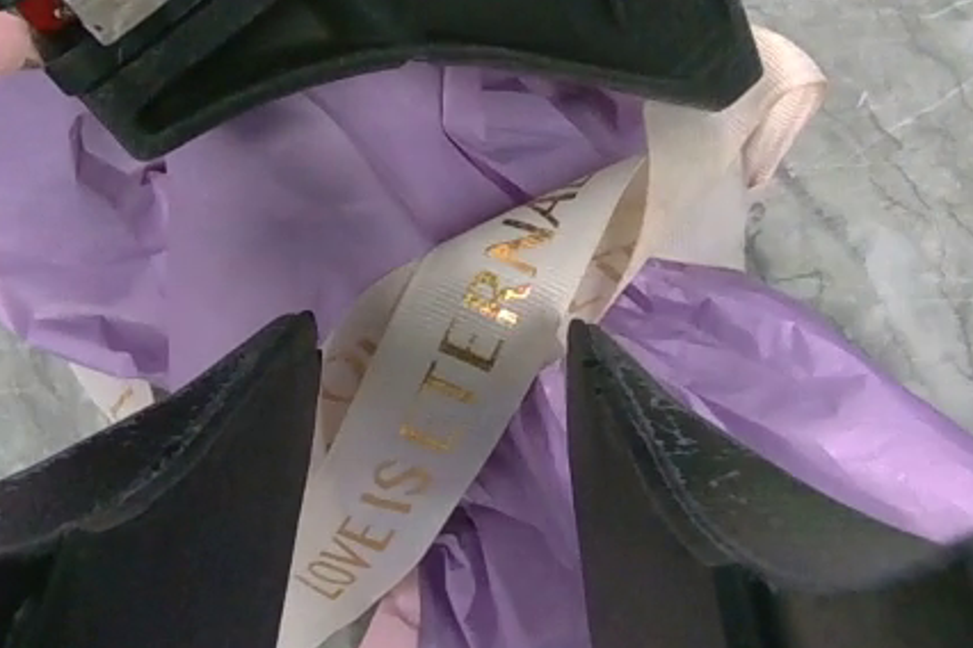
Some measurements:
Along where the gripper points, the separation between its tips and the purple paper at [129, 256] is 0.06 m.
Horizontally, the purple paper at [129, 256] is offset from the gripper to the left.
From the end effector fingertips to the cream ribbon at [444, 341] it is 0.01 m.
